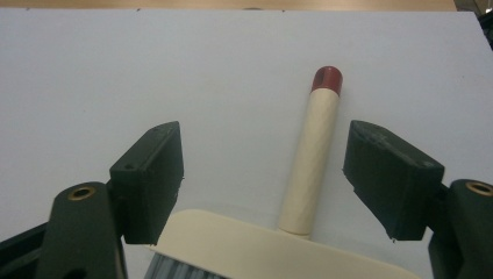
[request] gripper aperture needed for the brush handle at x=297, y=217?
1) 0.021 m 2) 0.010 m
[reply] 1)
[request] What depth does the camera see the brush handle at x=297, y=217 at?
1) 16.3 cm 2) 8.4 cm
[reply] 1)
